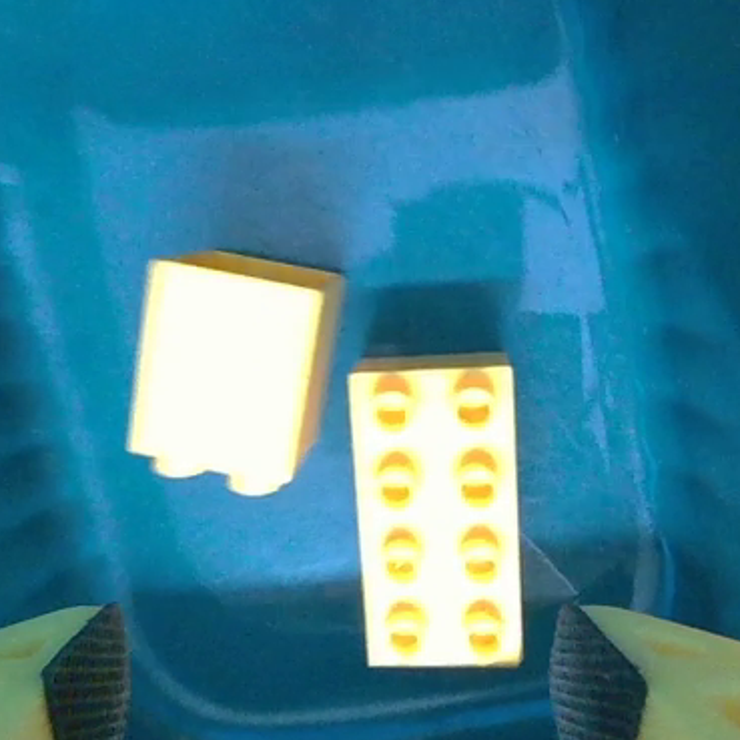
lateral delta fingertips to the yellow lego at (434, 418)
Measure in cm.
1.9cm to the right.
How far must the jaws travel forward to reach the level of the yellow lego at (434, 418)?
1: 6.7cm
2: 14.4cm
1: 6.7cm
